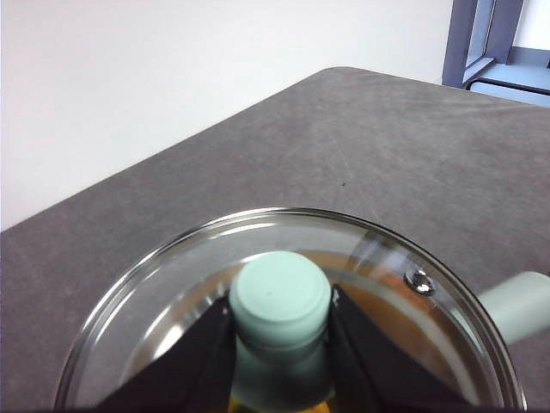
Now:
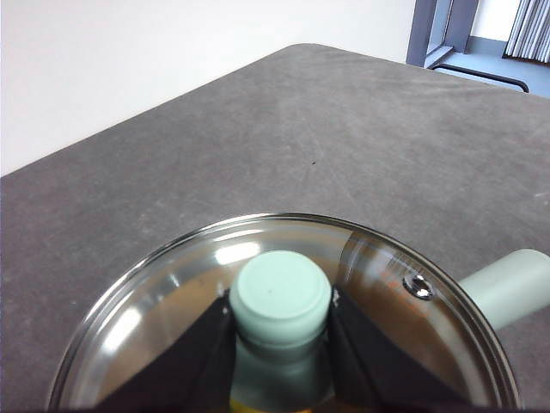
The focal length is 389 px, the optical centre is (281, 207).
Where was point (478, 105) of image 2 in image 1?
[510, 124]
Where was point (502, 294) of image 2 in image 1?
[509, 315]
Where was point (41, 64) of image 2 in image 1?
[99, 100]
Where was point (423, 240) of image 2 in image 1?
[449, 260]
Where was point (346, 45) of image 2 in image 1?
[379, 65]
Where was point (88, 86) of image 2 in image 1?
[139, 117]
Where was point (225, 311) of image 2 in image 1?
on the gripper
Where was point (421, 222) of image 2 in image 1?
[447, 242]
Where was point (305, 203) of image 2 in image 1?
hidden
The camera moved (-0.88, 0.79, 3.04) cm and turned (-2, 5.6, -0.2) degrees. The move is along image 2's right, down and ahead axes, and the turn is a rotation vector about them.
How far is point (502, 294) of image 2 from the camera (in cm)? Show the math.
In image 1: (509, 315)
Lens distortion: small
Corrected for the turn = (509, 315) rotated by (2, -5.6, 0.2) degrees = (459, 296)
Parallax in x = 459 − 502 = -43 px
Pixels from centre = 459 − 281 = 178 px
Depth = (focal length × move right − pixels from centre × move ahead) / parallax = (389 × (-0.88) − 178 × 3.04) / (-43) = (-342.32 − 541.12) / (-43) = -883.44 / (-43) = 20.5 cm
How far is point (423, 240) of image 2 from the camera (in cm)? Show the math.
In image 1: (449, 260)
Lens distortion: small
Corrected for the turn = (449, 260) rotated by (2, -5.6, 0.2) degrees = (405, 245)
Parallax in x = 405 − 423 = -18 px
Pixels from centre = 405 − 281 = 124 px
Depth = (focal length × move right − pixels from centre × move ahead) / parallax = (389 × (-0.88) − 124 × 3.04) / (-18) = (-342.32 − 376.96) / (-18) = -719.28 / (-18) = 40.0 cm
